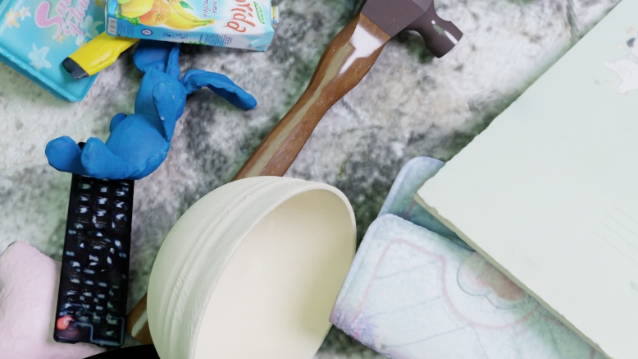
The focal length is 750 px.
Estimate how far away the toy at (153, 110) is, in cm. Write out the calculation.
Opposite edges: (179, 43), (61, 171)
Real span ≈ 12.3 cm
Span in the image = √((179 − 61)² + (171 − 43)²) = 174 px
Depth = focal length × real span ÷ span in the image = 750 × 12.3 ÷ 174 = 53.0 cm
